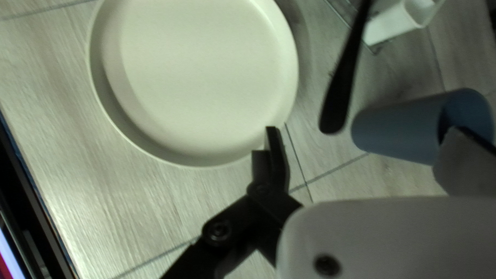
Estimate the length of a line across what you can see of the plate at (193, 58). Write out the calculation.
True size: about 24.7 cm
Edges: (93, 83), (297, 83)
Size in pixels = 297 - 93 = 204 px
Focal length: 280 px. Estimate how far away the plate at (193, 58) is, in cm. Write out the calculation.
Depth = focal length * true size / size in pixels = 280 * 24.7 / 204 = 33.9 cm
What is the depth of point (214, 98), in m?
0.362
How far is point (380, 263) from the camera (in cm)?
6.7
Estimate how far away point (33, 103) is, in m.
0.303
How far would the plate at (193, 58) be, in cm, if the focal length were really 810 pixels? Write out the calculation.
Depth = focal length * true size / size in pixels = 810 * 24.7 / 204 = 98.1 cm
